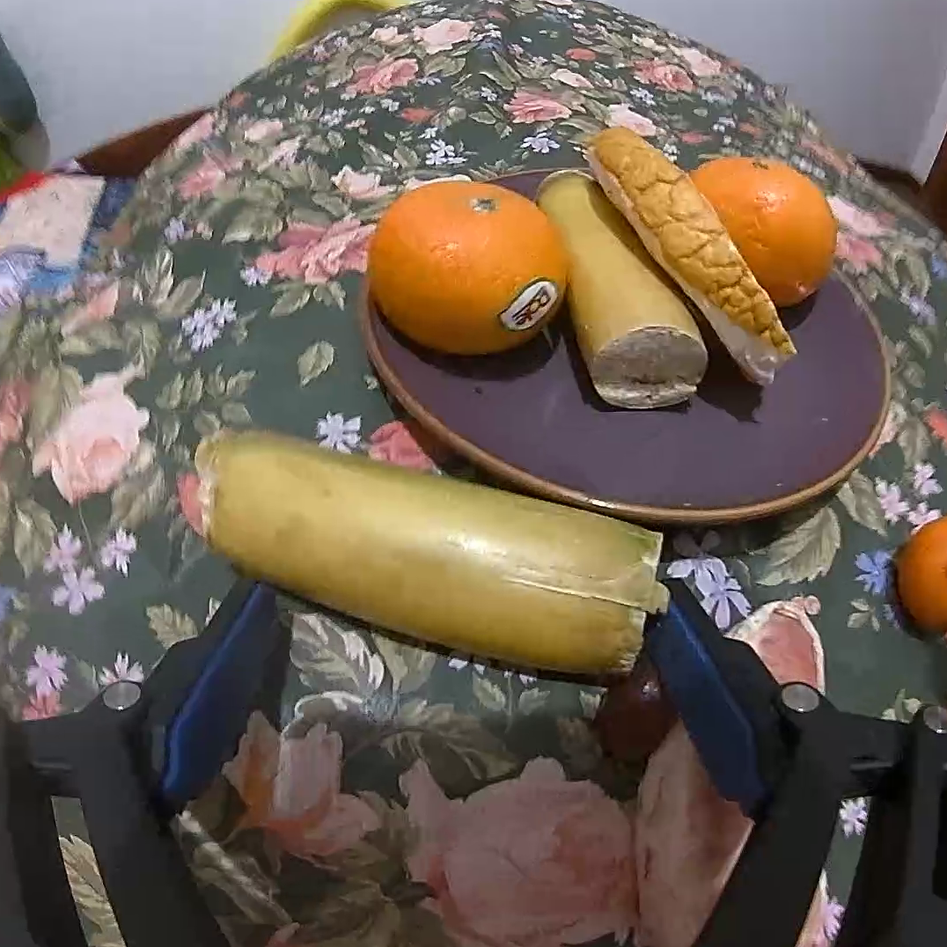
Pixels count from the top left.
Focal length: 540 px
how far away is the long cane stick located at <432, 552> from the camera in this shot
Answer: 4.2 inches
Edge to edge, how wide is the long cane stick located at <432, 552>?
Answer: 1.5 inches
